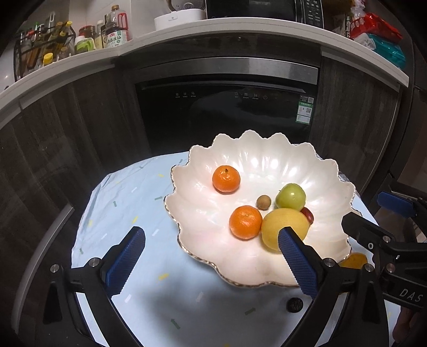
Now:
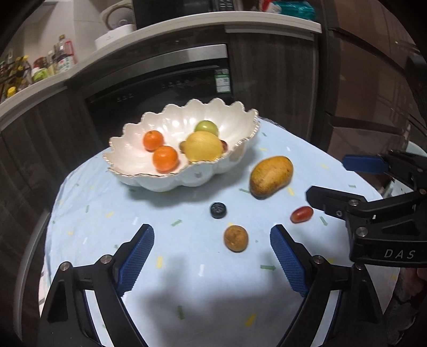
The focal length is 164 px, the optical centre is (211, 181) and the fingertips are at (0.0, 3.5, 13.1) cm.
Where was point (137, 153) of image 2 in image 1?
[204, 192]
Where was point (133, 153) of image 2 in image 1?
[198, 192]
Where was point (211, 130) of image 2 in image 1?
[299, 199]
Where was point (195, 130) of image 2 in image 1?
[280, 196]
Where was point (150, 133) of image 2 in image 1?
[225, 169]
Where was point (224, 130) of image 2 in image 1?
[310, 188]
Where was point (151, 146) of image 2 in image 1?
[223, 187]
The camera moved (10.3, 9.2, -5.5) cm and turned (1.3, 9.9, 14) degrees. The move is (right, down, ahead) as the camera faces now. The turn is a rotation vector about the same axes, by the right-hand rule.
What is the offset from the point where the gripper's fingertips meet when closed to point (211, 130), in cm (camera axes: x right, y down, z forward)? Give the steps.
Match in image 1: (299, 199)
Lens distortion: too large to triangulate
Depth ≈ 29.2 cm
Right of the camera ≈ -0.1 cm
Down from the camera ≈ -9.5 cm
Offset = (right, down, depth) − fingertips = (-0.1, -9.5, 29.2) − (0.0, 3.5, 13.1) = (-0.1, -13.0, 16.1) cm
Between the fingers? no
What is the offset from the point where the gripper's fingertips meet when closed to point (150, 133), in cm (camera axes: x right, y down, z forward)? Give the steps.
Match in image 1: (225, 169)
Lens distortion: too large to triangulate
Depth ≈ 31.8 cm
Right of the camera ≈ -12.9 cm
Down from the camera ≈ -10.2 cm
Offset = (right, down, depth) − fingertips = (-12.9, -10.2, 31.8) − (0.0, 3.5, 13.1) = (-12.9, -13.7, 18.7) cm
Between the fingers? no
